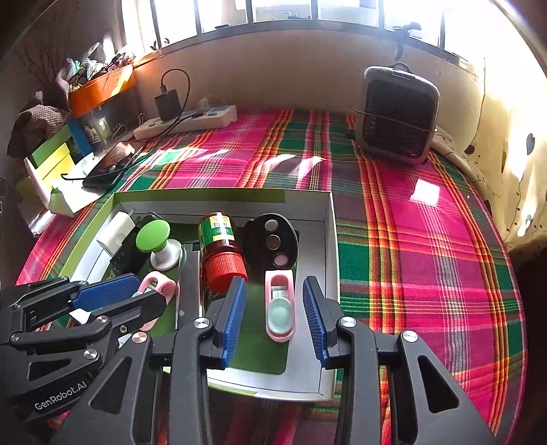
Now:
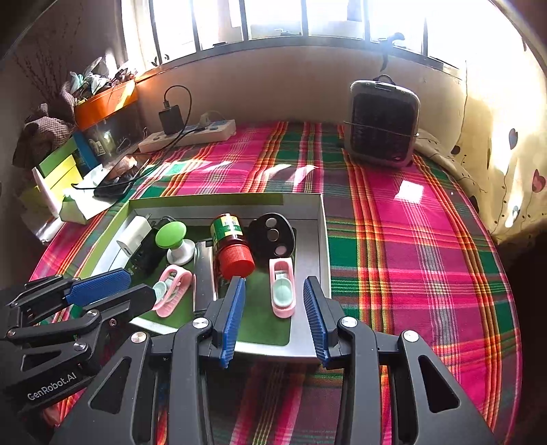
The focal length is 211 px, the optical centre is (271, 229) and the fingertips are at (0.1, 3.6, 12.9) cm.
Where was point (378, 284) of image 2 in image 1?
[392, 303]
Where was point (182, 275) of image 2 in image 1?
[164, 284]
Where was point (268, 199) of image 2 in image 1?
[268, 195]
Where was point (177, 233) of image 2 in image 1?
[160, 234]
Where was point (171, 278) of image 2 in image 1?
[152, 288]
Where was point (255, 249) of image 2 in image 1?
[249, 256]
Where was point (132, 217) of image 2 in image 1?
[115, 212]
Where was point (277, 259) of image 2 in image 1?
[275, 272]
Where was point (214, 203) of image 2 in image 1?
[205, 198]
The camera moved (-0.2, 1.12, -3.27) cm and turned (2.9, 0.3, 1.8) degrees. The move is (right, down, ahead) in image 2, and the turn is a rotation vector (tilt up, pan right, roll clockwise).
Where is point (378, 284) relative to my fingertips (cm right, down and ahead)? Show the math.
Same point in image 1: (392, 303)
Lens distortion: too large to triangulate
Depth ≈ 16.5 cm
Right of the camera ≈ 9.5 cm
Down from the camera ≈ 4.9 cm
From the fingertips = (right, down, depth) − fingertips = (9.5, 4.9, 16.5) − (0.1, 3.6, 12.9) = (9.4, 1.3, 3.6) cm
If I closed now, would that point be between the fingertips? no
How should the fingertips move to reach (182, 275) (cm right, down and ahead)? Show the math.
Same point in image 1: (164, 284)
Lens distortion: too large to triangulate
Depth ≈ 16.5 cm
Right of the camera ≈ -7.6 cm
Down from the camera ≈ 3.9 cm
From the fingertips = (right, down, depth) − fingertips = (-7.6, 3.9, 16.5) − (0.1, 3.6, 12.9) = (-7.7, 0.3, 3.6) cm
If I closed now, would that point be between the fingertips? no
